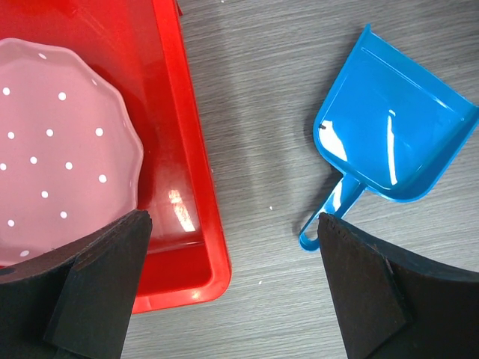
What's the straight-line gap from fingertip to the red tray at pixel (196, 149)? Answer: 6 cm
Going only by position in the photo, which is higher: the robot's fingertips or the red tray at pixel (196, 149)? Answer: The red tray at pixel (196, 149)
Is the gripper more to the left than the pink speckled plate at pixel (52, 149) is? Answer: No
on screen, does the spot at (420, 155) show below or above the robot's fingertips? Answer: Above
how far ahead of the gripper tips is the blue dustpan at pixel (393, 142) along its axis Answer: 11 cm
